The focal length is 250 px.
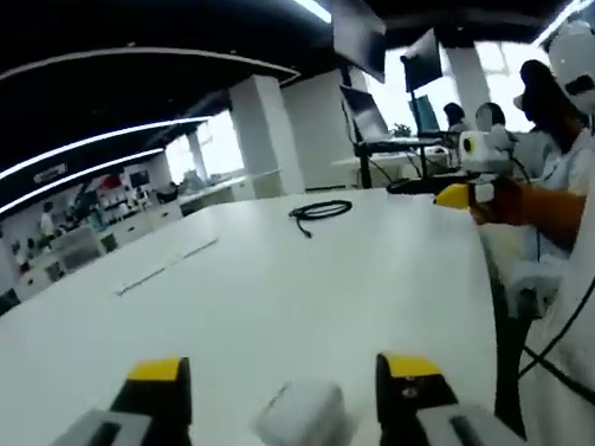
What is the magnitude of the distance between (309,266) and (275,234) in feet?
0.675

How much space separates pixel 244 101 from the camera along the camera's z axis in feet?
14.352

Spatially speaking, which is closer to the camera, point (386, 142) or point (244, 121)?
point (386, 142)

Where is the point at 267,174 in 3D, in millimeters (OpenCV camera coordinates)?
(-506, -847, 4267)

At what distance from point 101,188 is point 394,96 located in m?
6.892

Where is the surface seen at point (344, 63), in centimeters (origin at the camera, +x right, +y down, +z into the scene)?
(21.9, -70.6, 92.3)

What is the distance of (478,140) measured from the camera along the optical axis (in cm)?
27.3

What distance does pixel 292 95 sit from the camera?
5352mm

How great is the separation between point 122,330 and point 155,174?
6.933 m

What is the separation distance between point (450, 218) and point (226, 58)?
3.944 meters

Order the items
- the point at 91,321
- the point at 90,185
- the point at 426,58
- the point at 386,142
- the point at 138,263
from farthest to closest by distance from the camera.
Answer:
1. the point at 90,185
2. the point at 426,58
3. the point at 386,142
4. the point at 138,263
5. the point at 91,321

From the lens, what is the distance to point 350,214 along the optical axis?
0.584m

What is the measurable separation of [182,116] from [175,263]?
5.755m

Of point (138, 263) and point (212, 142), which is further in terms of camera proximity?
point (212, 142)

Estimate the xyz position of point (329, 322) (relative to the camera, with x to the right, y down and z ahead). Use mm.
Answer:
(33, 99, 235)

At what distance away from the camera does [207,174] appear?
6.162 meters

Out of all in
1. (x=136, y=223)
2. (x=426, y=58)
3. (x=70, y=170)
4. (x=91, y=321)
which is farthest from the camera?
(x=70, y=170)

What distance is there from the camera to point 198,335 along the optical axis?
250 millimetres

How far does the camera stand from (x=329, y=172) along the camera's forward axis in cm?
555.7

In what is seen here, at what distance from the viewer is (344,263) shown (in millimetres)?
355

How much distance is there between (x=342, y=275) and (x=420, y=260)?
11.0 cm

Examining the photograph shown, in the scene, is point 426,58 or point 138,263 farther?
point 426,58

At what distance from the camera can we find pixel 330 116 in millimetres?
5091
